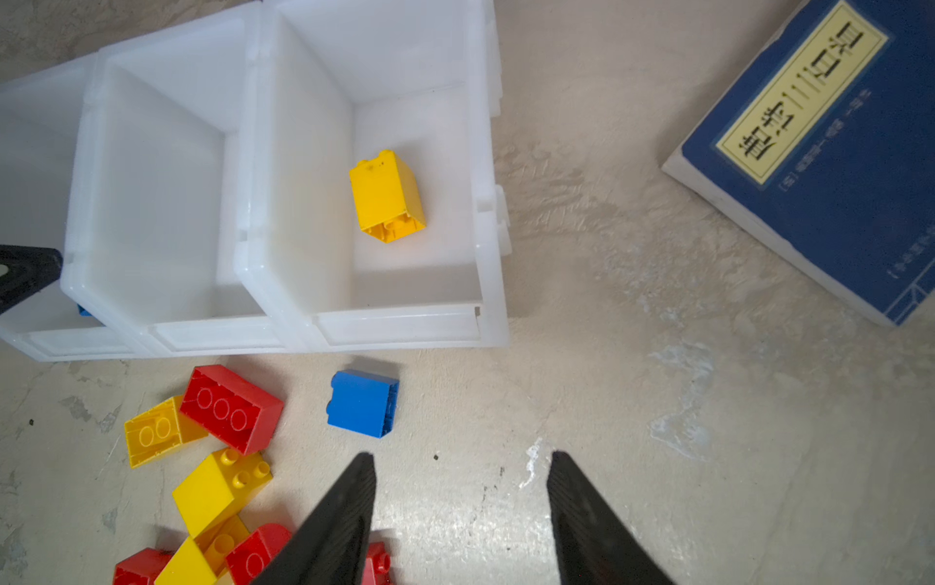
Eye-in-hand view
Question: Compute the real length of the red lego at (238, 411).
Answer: 3 inches.

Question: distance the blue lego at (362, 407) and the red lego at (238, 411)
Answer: 4 inches.

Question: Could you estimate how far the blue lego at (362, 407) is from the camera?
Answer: 8 inches.

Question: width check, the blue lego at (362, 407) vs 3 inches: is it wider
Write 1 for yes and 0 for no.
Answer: 0

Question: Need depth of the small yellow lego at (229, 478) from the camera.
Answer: 8 inches.

